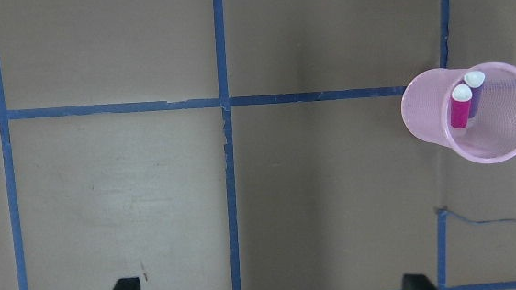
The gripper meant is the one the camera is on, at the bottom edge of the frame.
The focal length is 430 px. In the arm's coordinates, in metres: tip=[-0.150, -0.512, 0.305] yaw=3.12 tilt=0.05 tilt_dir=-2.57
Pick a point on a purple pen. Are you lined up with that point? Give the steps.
Purple pen: at (473, 79)
Going straight down, the gripper lands at: (237, 159)
Error right in the image ≈ 0.191 m
Error up in the image ≈ 0.079 m
Image right, in the arm's axes = (cos(yaw), sin(yaw)) = (cos(3.12), sin(3.12)) = (-1.000, 0.022)
Image up, in the arm's axes = (-sin(yaw), cos(yaw)) = (-0.022, -1.000)
Move = error right · image right + error up · image up = 0.191 · (-1.000, 0.022) + 0.079 · (-0.022, -1.000) = (-0.193, -0.075) m
Target = tip + move = (-0.150, -0.512) + (-0.193, -0.075) = (-0.343, -0.587) m
Length of the move = √((-0.193)² + (-0.075)²) = 0.207 m
Lined up (within 0.02 m)? 0.207 ≥ 0.02, so no
